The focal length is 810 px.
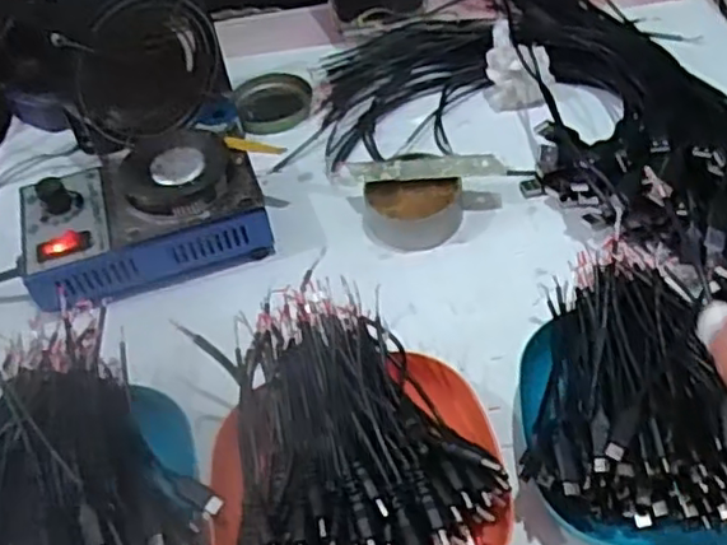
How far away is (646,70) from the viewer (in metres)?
0.562

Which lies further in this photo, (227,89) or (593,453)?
(227,89)

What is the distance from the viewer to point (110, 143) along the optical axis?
0.594m

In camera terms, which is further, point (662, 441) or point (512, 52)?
point (512, 52)

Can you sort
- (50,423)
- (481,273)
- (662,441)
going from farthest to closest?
(481,273)
(50,423)
(662,441)

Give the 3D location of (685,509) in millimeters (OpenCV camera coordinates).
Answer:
(149, 110, 365)

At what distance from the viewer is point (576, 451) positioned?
14.11 inches

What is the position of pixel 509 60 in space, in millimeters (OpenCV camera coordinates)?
(107, -156, 586)

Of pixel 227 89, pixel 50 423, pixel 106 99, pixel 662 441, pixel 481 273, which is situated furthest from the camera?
pixel 227 89

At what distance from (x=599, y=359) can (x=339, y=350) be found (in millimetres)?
128

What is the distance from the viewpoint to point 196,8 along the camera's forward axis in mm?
588

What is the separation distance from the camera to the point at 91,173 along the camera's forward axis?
0.542 meters

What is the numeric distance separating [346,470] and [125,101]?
0.357 meters

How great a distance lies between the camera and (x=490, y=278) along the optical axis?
1.635ft

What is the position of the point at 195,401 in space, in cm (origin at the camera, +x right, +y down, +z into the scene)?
(-9.5, 7.3, 46.2)

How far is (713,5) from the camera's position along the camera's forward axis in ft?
2.237

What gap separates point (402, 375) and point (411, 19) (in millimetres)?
361

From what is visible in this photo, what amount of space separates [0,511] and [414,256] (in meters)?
0.272

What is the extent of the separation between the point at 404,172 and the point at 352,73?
0.529 ft

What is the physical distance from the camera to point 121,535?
1.167 ft

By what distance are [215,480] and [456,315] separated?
17.1 cm

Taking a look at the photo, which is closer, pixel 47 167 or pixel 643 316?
pixel 643 316

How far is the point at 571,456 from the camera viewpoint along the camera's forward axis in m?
0.358
